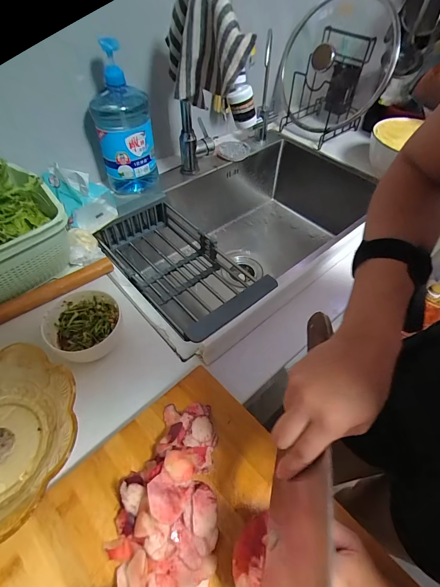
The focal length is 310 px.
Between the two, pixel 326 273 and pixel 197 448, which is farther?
pixel 326 273

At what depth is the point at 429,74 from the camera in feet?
2.292

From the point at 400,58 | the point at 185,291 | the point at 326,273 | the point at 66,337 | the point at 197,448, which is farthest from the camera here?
the point at 400,58

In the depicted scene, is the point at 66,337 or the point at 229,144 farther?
the point at 229,144

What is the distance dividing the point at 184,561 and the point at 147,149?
67.6 cm

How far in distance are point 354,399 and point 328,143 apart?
83.9cm

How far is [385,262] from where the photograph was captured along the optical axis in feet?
0.975

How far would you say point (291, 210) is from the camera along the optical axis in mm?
1004

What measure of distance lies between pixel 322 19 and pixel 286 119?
0.252m

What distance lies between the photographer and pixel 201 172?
2.557 feet

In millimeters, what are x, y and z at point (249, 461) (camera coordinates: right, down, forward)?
(34, 195, 365)

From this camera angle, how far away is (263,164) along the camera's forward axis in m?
0.903

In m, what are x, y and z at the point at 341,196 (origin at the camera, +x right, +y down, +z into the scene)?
(0.443, -0.353, 1.142)

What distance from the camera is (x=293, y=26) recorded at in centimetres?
81.4

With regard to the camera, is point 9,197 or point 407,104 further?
point 407,104

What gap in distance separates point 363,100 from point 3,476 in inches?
43.68

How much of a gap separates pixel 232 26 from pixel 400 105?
2.129 ft

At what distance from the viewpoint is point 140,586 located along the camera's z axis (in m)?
0.282

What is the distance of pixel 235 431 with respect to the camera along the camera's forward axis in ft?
1.263

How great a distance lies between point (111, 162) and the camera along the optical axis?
25.74 inches

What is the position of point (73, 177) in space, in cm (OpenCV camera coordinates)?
(-26.4, -20.8, 56.5)

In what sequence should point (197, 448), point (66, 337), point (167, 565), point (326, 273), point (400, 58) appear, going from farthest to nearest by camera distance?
point (400, 58) > point (326, 273) > point (66, 337) > point (197, 448) > point (167, 565)

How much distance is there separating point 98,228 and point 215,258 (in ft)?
0.796
